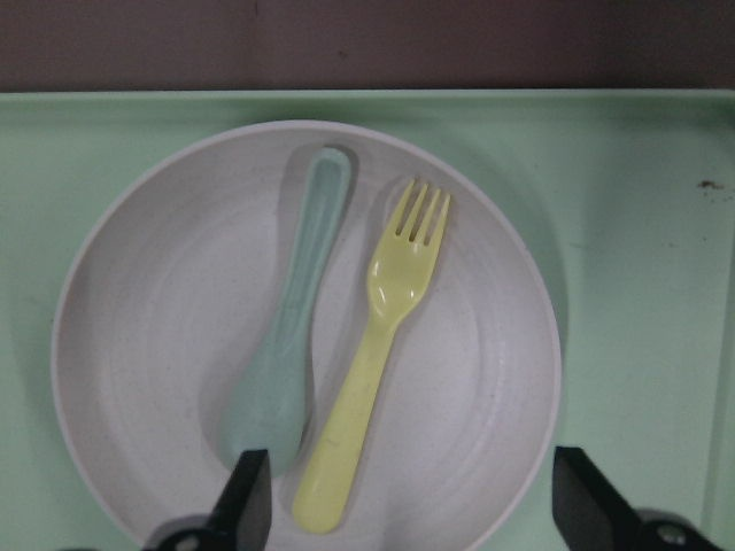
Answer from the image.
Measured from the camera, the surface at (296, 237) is 21.9cm away.
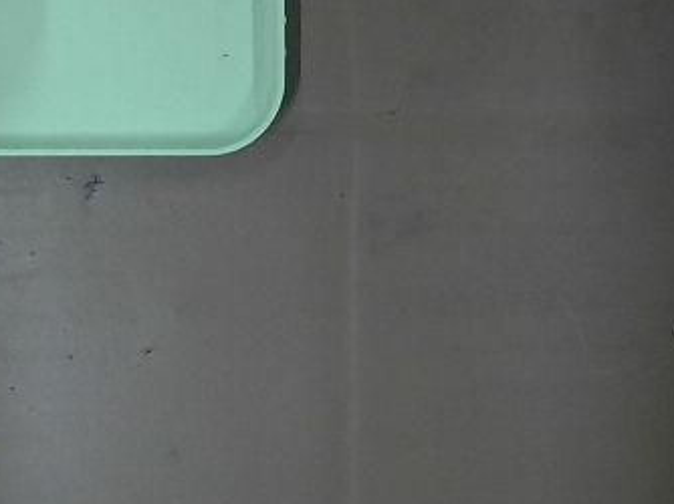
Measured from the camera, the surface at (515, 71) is 43.0cm away.
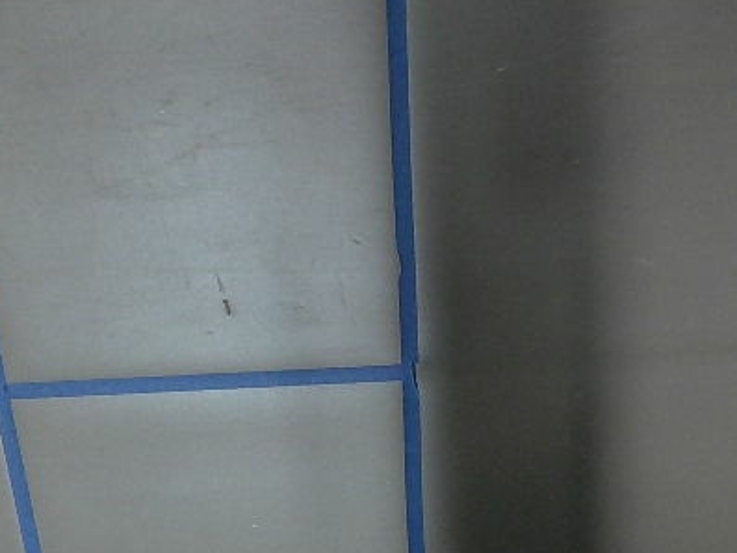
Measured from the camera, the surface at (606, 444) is 51.0cm away.
